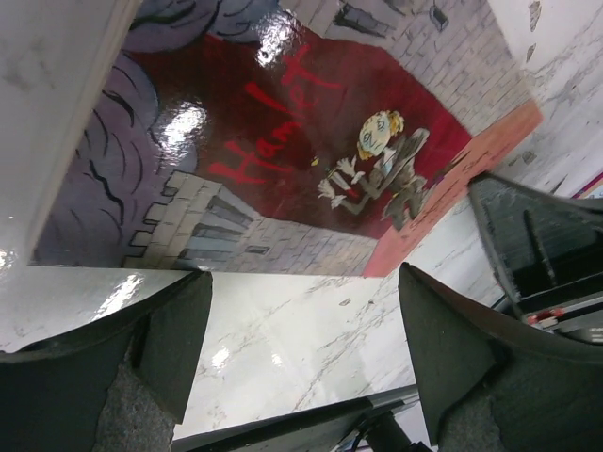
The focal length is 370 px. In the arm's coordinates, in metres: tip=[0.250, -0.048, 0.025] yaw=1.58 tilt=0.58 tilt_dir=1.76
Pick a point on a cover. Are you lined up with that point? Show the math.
Cover: pixel (283, 141)
Going straight down, the gripper lands at: (280, 245)
Offset right in the picture ≈ 0.002 m
Offset up in the picture ≈ 0.055 m
Picture right, in the arm's axes = (cos(yaw), sin(yaw)) = (cos(1.58), sin(1.58)) = (-0.009, 1.000)
Picture up, in the arm's axes = (-sin(yaw), cos(yaw)) = (-1.000, -0.009)
Move = offset right × picture right + offset up × picture up = 0.002 × (-0.009, 1.000) + 0.055 × (-1.000, -0.009) = (-0.055, 0.002) m
New position = tip + move = (0.250, -0.048) + (-0.055, 0.002) = (0.195, -0.046) m
Length of the move = √((-0.055)² + 0.002²) = 0.055 m
Lined up (within 0.02 m)? 0.055 ≥ 0.02, so no
